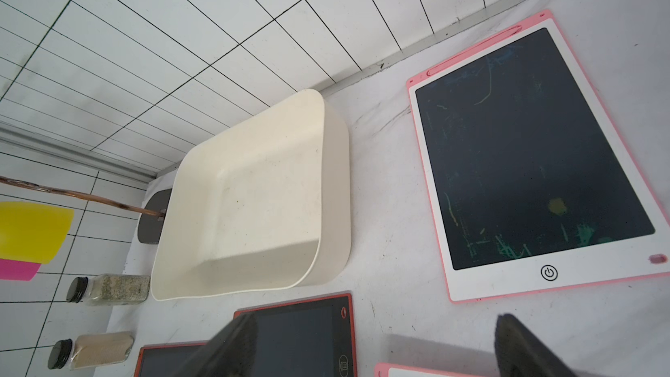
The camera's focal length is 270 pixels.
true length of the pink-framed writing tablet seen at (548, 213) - 27.9 centimetres
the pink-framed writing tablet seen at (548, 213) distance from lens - 26.2 centimetres
